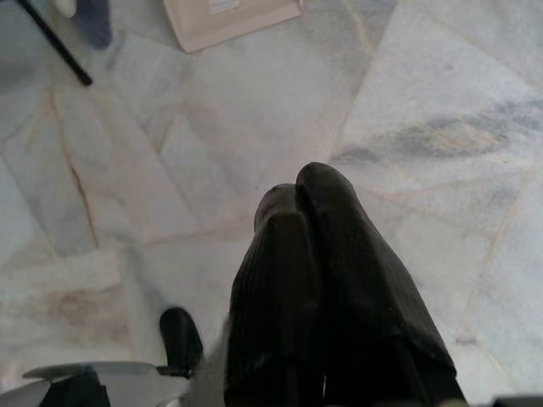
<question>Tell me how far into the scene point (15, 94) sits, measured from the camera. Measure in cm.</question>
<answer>Approximately 80.6 cm.</answer>
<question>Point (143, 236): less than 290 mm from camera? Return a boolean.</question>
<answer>False</answer>
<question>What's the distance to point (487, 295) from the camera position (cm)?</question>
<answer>Approximately 60.6 cm.</answer>
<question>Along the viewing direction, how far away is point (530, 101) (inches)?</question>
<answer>Approximately 24.5 in.</answer>
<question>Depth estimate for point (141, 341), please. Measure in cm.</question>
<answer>Approximately 68.7 cm.</answer>
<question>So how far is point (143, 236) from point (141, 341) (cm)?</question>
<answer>Approximately 21.1 cm.</answer>
